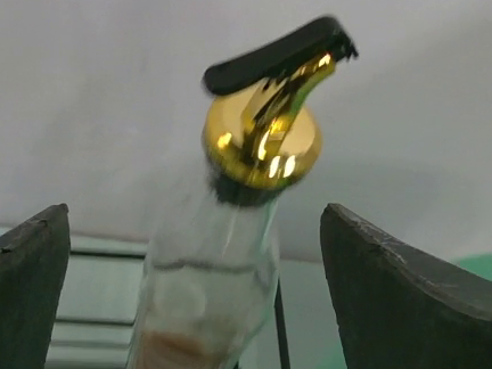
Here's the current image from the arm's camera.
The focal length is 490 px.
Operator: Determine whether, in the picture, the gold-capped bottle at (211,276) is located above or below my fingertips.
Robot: In the picture, the gold-capped bottle at (211,276) is below the fingertips.
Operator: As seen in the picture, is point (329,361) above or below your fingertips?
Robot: Point (329,361) appears below the fingertips in the picture.
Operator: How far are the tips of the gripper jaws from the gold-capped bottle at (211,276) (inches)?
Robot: 2.3 in in a straight line.
